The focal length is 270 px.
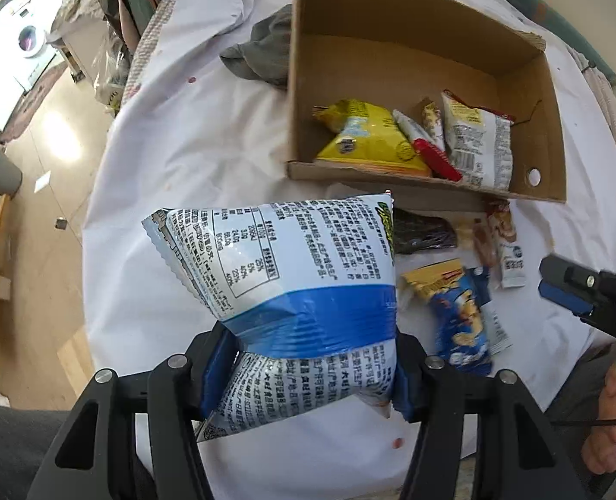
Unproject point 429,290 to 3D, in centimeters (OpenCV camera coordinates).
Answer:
(10.1, 3.4, 20.3)

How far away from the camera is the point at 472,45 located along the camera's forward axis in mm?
188

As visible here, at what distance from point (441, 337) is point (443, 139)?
183 millimetres

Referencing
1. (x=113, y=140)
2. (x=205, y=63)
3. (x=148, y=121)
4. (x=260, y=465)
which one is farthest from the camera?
(x=205, y=63)

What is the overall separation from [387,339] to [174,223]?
0.260ft

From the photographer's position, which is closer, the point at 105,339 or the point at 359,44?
the point at 105,339

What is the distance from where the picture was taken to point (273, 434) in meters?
0.162

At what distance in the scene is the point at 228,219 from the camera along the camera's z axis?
0.082 meters

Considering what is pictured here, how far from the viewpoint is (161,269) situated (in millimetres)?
205

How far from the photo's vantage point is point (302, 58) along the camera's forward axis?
229 mm

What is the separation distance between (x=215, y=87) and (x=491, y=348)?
0.411 metres

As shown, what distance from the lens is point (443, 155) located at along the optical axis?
0.179 meters

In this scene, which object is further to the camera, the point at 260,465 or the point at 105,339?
the point at 105,339

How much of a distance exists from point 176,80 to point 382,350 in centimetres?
36.2

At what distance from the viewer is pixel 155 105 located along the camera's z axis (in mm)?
247

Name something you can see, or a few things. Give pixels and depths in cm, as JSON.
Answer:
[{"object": "yellow crinkly snack bag", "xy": [368, 139], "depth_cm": 18.1}, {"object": "white printed pouch", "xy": [478, 147], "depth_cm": 21.7}, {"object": "puffy white-and-blue printed snack bag", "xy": [286, 277], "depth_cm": 7.2}, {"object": "dark flat packet", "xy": [421, 236], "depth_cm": 22.3}, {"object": "slim red-and-white packet", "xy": [426, 147], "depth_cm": 17.6}, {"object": "white cloth", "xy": [165, 139], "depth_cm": 24.5}]

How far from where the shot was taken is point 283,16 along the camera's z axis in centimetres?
26.7

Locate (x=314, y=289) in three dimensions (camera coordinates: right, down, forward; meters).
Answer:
(0.002, 0.011, 0.072)
